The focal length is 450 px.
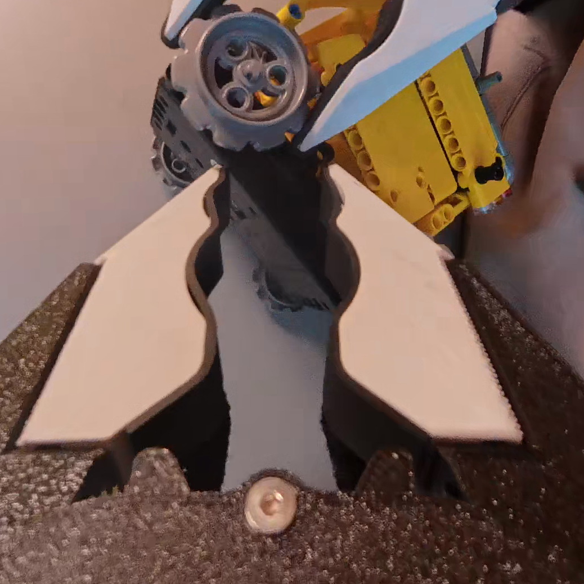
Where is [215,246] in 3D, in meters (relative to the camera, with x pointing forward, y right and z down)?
(0.102, -0.017, -0.011)

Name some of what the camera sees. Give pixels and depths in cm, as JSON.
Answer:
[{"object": "yellow brick-built model", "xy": [416, 146], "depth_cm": 16.6}]

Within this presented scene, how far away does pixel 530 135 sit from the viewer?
0.266 metres

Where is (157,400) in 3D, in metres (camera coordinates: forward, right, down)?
(0.070, -0.020, 0.015)

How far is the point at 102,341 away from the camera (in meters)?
0.079

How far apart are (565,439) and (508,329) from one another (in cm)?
2.0

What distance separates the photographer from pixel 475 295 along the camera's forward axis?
8.9 cm

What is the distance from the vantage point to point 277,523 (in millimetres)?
57

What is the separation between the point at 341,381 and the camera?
76 mm

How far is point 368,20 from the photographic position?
0.155m

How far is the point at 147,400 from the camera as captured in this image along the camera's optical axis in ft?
0.232

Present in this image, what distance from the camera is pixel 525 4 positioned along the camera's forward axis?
351 millimetres

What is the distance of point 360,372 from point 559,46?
1.110 ft
